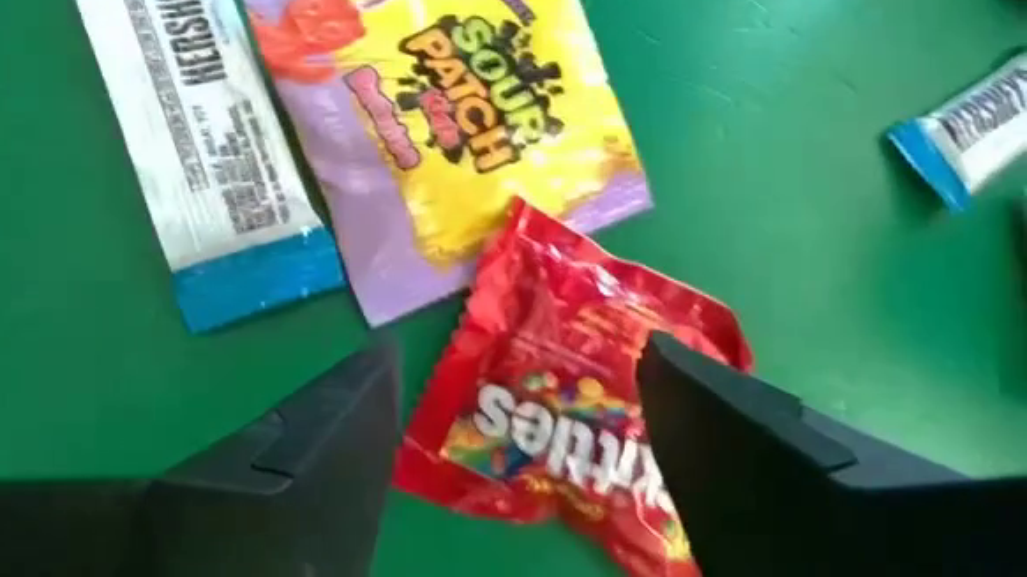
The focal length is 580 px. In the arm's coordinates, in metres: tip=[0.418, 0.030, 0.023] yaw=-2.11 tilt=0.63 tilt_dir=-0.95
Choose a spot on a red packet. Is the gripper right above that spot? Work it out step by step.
Red packet: at (523, 450)
Spot straight below the gripper: (489, 364)
Offset right in the picture: about 0.008 m
Offset up in the picture: about -0.019 m
Picture right, in the arm's axes = (cos(yaw), sin(yaw)) = (cos(-2.11), sin(-2.11)) = (-0.513, -0.858)
Picture up, in the arm's axes = (-sin(yaw), cos(yaw)) = (0.858, -0.513)
Move = offset right * picture right + offset up * picture up = 0.008 * (-0.513, -0.858) + (-0.019) * (0.858, -0.513) = (-0.020, 0.003) m
Target = tip + move = (0.418, 0.030) + (-0.020, 0.003) = (0.398, 0.033) m
Length of the move = sqrt((-0.020)^2 + 0.003^2) = 0.02022 m
Lined up (within 0.02 m)? 0.02022 >= 0.02, so no
